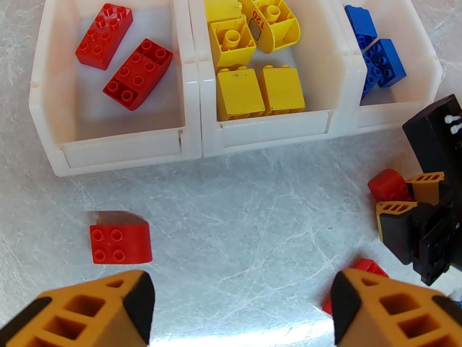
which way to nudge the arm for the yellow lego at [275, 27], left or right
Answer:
Right.
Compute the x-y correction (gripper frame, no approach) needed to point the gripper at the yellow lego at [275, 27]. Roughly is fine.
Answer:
You'd move 2 in right and 2 in up.
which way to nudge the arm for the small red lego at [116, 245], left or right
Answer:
Left.
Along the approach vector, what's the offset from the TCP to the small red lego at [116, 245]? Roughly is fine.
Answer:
Approx. 3 in.
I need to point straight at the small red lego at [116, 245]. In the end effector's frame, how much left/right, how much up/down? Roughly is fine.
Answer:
Move 3 in left and 3 in down.
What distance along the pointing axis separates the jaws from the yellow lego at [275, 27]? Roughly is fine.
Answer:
Estimated 8 in.
